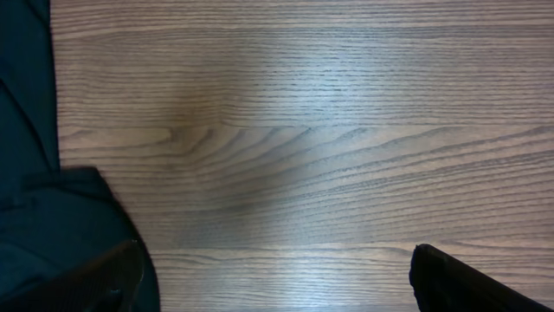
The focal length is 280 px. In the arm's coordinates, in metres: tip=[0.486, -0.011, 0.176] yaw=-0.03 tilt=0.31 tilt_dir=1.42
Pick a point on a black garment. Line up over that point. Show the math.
Black garment: pixel (64, 220)
Going straight down, the gripper lands at: (270, 163)
Error right in the picture ≈ -0.194 m
Error up in the picture ≈ -0.054 m
Picture right, in the arm's axes = (cos(yaw), sin(yaw)) = (cos(-0.03), sin(-0.03)) = (1.000, -0.030)
Picture up, in the arm's axes = (-sin(yaw), cos(yaw)) = (0.030, 1.000)
Move = error right × picture right + error up × picture up = -0.194 × (1.000, -0.030) + (-0.054) × (0.030, 1.000) = (-0.196, -0.048) m
New position = tip + move = (0.486, -0.011) + (-0.196, -0.048) = (0.290, -0.059) m
Length of the move = √((-0.196)² + (-0.048)²) = 0.202 m
Already lined up (within 0.02 m)? 0.202 ≥ 0.02, so no
